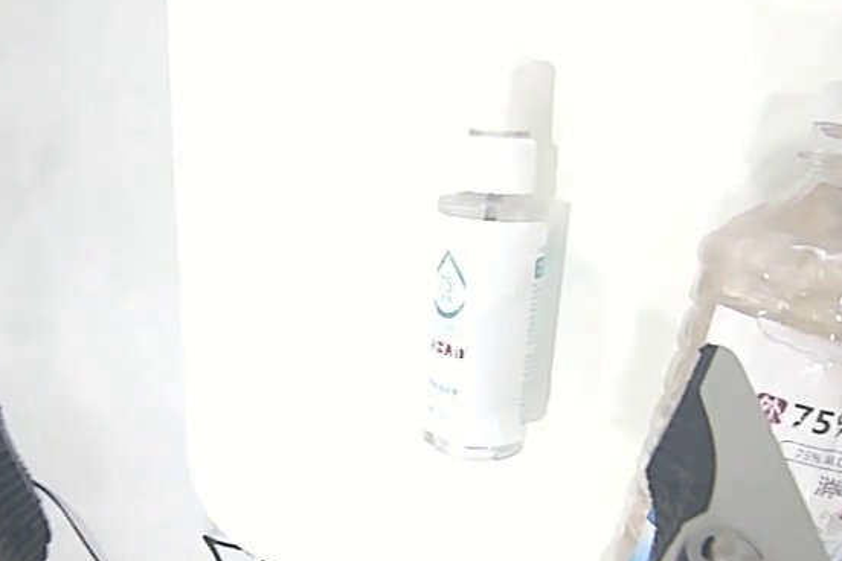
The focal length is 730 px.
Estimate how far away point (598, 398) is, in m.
0.276
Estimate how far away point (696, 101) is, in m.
0.238
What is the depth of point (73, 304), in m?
1.276
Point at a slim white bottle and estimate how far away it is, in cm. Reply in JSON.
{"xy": [493, 227], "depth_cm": 24.5}
